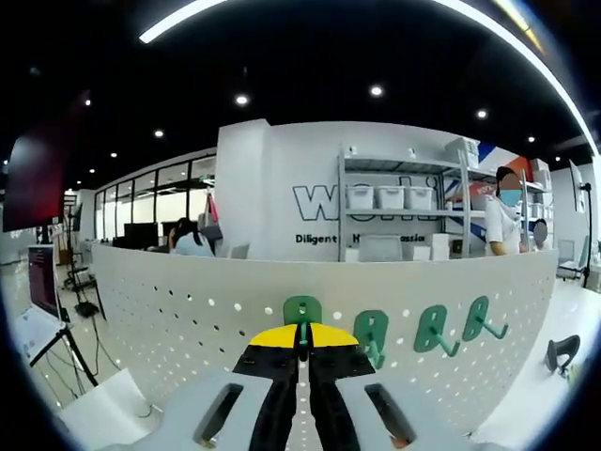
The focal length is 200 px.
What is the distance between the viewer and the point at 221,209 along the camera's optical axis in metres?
2.449

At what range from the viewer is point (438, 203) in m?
2.299

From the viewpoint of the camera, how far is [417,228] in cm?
236.7

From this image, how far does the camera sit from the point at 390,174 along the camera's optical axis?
93.93 inches

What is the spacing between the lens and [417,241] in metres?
2.369

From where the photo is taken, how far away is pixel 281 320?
13.8 centimetres

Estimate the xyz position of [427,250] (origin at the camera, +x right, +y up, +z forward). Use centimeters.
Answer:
(140.5, -20.4, 193.5)

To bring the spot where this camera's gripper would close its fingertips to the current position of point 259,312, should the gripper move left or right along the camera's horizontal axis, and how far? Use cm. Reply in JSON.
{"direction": "left", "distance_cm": 4.5}

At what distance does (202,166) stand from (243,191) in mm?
1588

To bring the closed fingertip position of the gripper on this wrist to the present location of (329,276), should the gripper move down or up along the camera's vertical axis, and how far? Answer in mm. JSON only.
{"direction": "up", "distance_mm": 26}

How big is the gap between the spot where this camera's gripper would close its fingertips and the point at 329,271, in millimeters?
30

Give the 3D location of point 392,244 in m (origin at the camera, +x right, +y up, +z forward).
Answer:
(0.916, -0.127, 1.897)

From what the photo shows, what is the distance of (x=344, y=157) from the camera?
6.061ft

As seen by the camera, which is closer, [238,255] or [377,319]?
[377,319]

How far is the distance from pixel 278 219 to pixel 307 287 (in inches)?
99.50

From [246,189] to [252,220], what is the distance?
402 millimetres

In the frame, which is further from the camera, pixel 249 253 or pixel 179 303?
pixel 249 253

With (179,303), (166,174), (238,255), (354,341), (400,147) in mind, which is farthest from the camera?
(166,174)

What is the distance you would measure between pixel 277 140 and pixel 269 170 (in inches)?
18.52

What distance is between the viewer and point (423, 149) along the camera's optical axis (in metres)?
2.309

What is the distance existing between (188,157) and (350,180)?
3.190 metres

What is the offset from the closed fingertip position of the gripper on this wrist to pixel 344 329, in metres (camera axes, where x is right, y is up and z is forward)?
(0.018, -0.015, 0.003)

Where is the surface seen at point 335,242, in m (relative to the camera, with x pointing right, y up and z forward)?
(0.411, -0.135, 2.542)

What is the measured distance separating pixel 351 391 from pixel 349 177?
2.608 metres

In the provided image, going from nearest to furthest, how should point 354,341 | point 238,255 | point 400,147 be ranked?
point 354,341, point 238,255, point 400,147

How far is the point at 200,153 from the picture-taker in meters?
3.263
